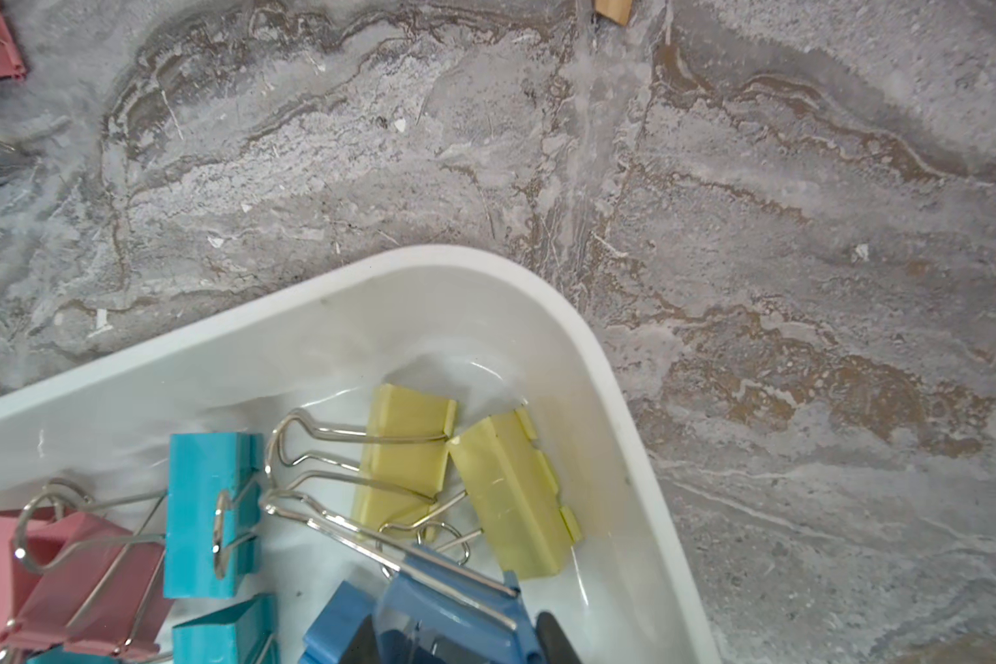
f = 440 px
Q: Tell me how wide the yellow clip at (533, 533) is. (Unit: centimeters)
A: 3.2
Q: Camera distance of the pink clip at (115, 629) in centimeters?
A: 14.7
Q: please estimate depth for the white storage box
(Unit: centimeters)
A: 15.0
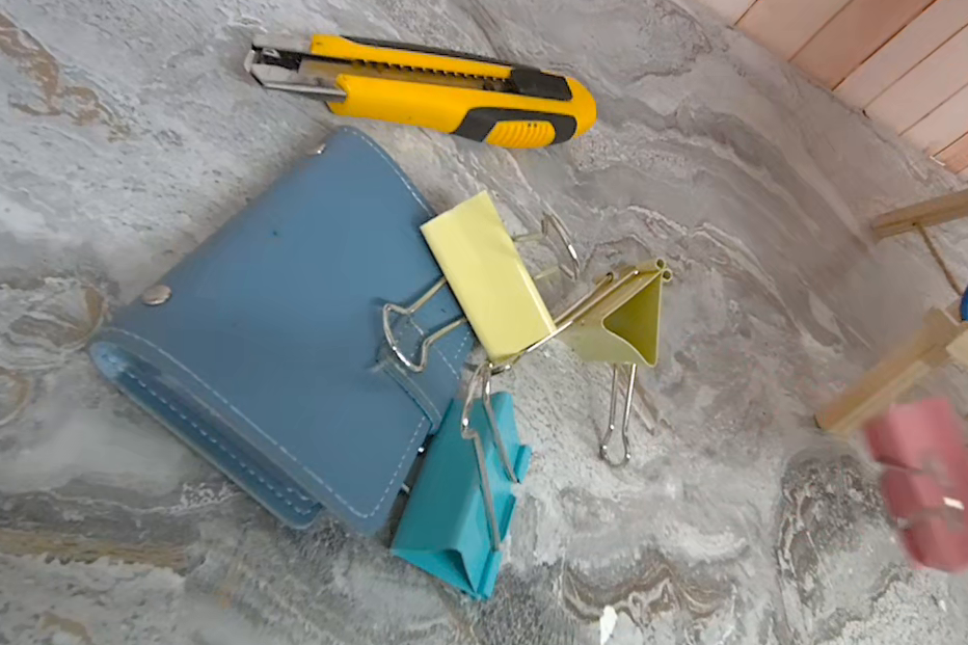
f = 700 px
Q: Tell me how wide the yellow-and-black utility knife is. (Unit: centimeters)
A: 3.0
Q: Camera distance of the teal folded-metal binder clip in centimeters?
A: 19.4
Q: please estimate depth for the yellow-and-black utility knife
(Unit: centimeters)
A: 26.9
